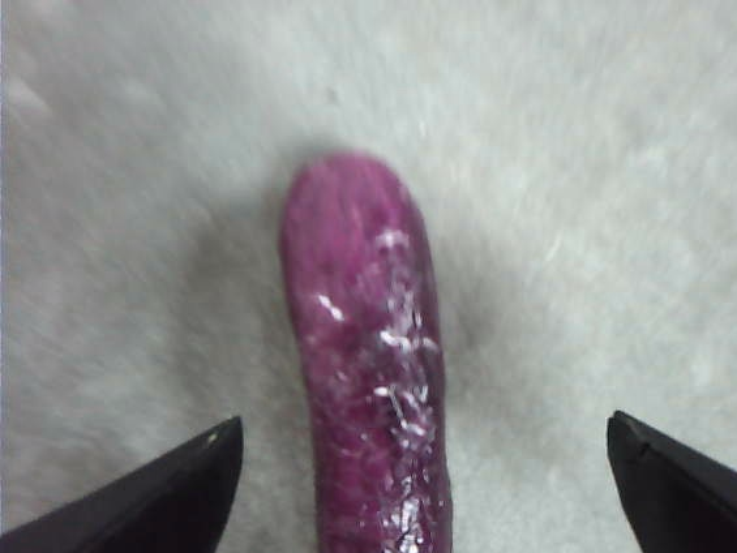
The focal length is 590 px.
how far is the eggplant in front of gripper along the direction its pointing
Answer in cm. ~0.7 cm
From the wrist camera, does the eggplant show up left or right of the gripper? Left
